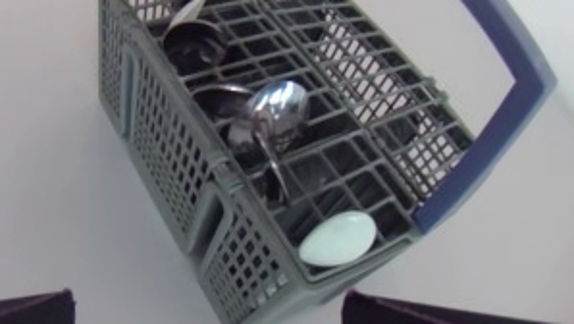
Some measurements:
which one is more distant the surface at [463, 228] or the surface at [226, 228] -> The surface at [463, 228]
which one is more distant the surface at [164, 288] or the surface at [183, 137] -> The surface at [164, 288]
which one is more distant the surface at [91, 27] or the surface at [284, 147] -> The surface at [91, 27]
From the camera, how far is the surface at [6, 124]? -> 0.276 metres
